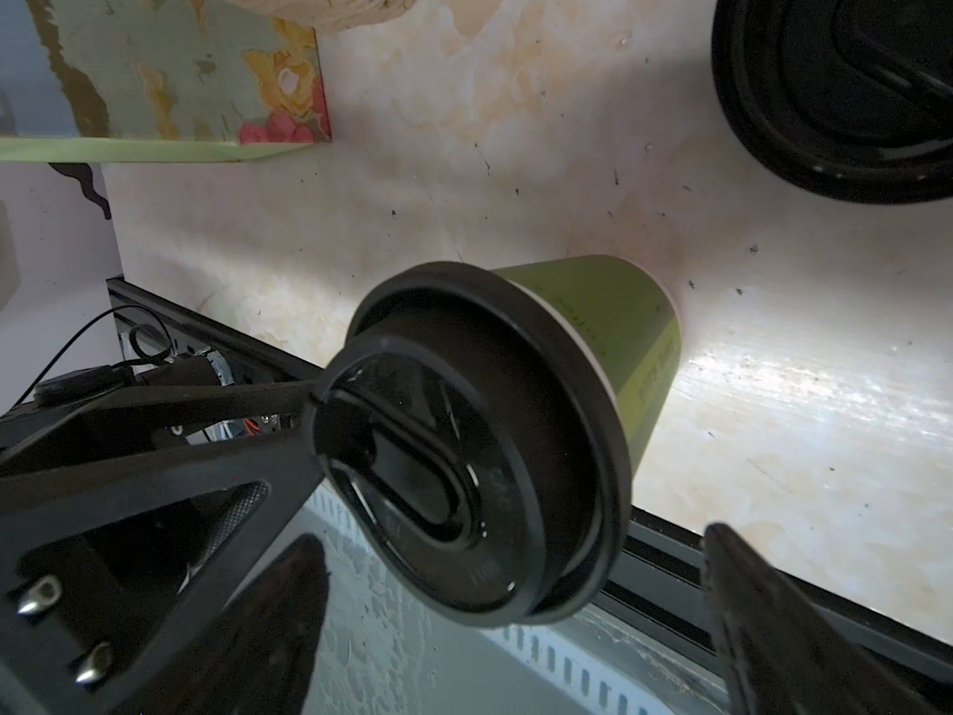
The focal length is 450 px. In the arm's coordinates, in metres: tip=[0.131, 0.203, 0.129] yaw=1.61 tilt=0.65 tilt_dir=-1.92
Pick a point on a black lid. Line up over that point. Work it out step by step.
Black lid: pixel (481, 440)
Spot straight below the gripper: (522, 553)
Error right in the picture ≈ -0.009 m
Error up in the picture ≈ 0.022 m
Picture right, in the arm's axes = (cos(yaw), sin(yaw)) = (cos(1.61), sin(1.61)) = (-0.039, 0.999)
Picture up, in the arm's axes = (-sin(yaw), cos(yaw)) = (-0.999, -0.039)
Move = error right · picture right + error up · picture up = -0.009 · (-0.039, 0.999) + 0.022 · (-0.999, -0.039) = (-0.022, -0.010) m
New position = tip + move = (0.131, 0.203) + (-0.022, -0.010) = (0.109, 0.193) m
Length of the move = √((-0.022)² + (-0.010)²) = 0.024 m
Lined up before moving (within 0.02 m)? 0.024 ≥ 0.02, so no
